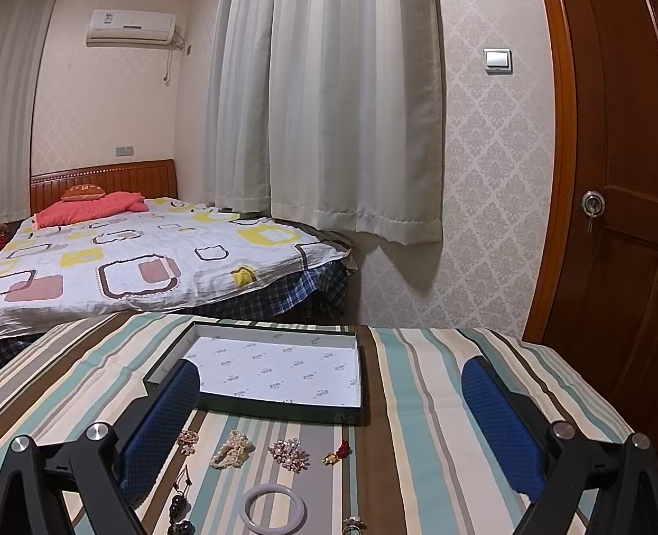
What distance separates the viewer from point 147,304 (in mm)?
788

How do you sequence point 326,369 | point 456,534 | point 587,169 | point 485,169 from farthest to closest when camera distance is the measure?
point 485,169
point 587,169
point 326,369
point 456,534

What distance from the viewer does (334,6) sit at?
37.76 inches

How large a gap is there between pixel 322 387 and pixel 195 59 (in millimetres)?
2839

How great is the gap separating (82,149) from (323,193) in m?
2.362

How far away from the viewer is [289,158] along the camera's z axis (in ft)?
4.376

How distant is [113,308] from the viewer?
2.350 ft

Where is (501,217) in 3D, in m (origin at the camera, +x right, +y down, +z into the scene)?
(0.507, -0.150, 0.852)

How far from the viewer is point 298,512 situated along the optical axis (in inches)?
10.57

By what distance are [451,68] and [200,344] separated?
104.6cm

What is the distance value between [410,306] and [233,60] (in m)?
1.616

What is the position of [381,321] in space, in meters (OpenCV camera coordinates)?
(0.207, 0.212, 1.264)

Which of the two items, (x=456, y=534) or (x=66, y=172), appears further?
(x=66, y=172)

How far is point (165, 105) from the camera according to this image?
247.6 centimetres

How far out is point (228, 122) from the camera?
1.605m

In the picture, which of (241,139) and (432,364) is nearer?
(432,364)

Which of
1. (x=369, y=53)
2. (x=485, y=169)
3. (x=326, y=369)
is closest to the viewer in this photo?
(x=326, y=369)

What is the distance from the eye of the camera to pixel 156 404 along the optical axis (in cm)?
8.1

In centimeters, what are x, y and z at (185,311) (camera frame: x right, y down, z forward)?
(-41.7, 12.6, 87.4)

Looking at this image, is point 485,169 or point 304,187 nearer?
point 485,169

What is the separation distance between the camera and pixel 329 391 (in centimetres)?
48.3

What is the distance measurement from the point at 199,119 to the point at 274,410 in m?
2.476

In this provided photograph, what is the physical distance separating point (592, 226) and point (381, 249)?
0.748 meters
